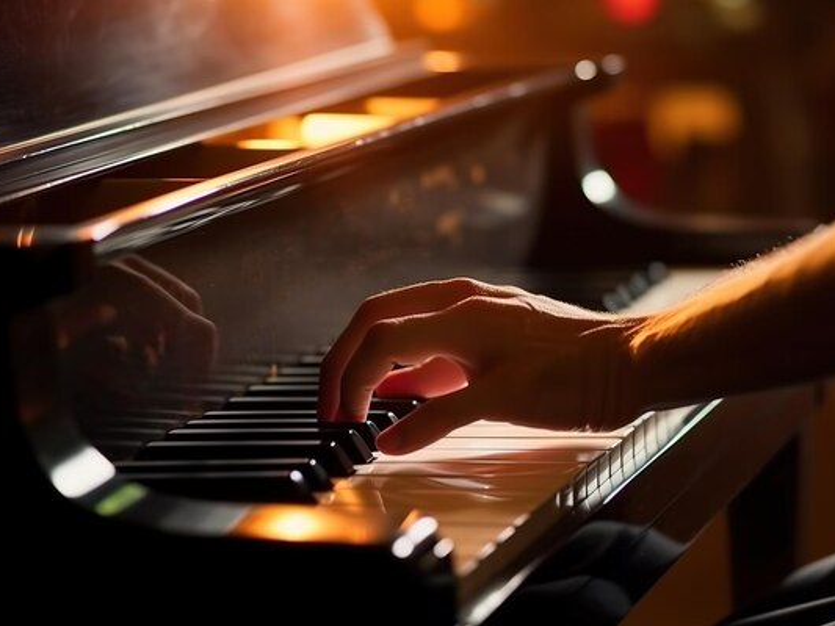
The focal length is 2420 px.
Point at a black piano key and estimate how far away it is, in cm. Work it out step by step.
Location: (251, 451)
Edge pixels: (137, 451), (347, 456)
Size in pixels = sqrt((347 - 137)^2 + (456 - 451)^2) = 210 px
Real size ≈ 8.5 cm
Depth = focal length * real size / size in pixels = 2420 * 8.5 / 210 = 98.0 cm
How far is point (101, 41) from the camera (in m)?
1.14
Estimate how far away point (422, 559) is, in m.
0.83
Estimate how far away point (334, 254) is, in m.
1.18
